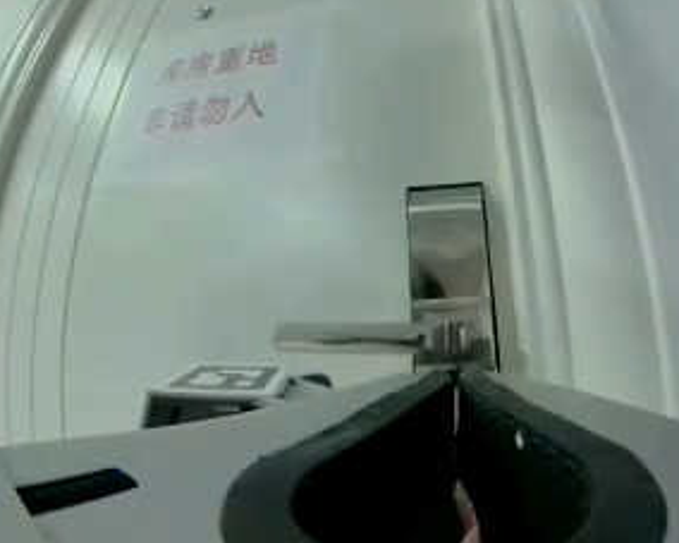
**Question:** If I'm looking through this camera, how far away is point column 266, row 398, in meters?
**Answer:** 0.17

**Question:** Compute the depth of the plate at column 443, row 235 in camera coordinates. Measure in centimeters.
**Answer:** 30

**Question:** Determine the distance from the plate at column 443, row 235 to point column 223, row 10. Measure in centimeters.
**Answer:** 46

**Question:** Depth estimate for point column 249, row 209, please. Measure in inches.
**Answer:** 14

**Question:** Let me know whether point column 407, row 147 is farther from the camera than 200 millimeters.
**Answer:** Yes.

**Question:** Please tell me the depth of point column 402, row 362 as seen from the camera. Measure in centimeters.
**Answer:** 30

